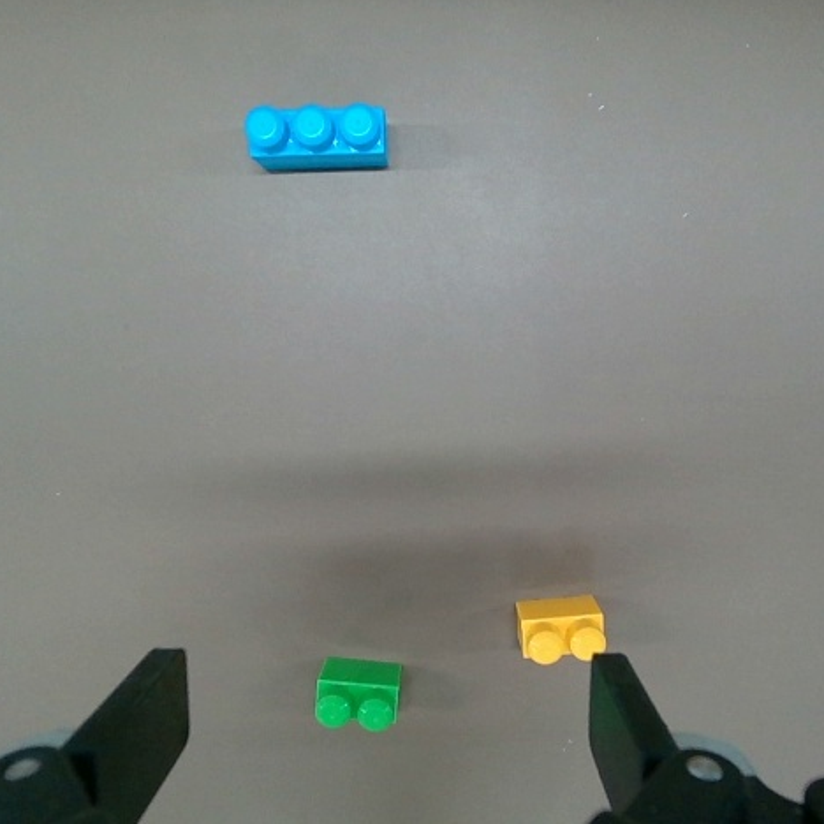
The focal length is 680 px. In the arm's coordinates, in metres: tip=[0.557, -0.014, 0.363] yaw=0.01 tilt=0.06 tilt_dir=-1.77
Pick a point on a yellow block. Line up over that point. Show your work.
Yellow block: pixel (560, 629)
Where the gripper would land: (428, 418)
Offset right in the image ≈ 0.097 m
Offset up in the image ≈ -0.154 m
Image right, in the arm's axes = (cos(yaw), sin(yaw)) = (cos(0.01), sin(0.01)) = (1.000, 0.010)
Image up, in the arm's axes = (-sin(yaw), cos(yaw)) = (-0.010, 1.000)
Move = offset right × image right + offset up × image up = 0.097 × (1.000, 0.010) + (-0.154) × (-0.010, 1.000) = (0.099, -0.153) m
Target = tip + move = (0.557, -0.014) + (0.099, -0.153) = (0.656, -0.167) m
Distance to move = √(0.099² + (-0.153)²) = 0.182 m
Lined up to begin with (within 0.02 m)? 0.182 ≥ 0.02, so no
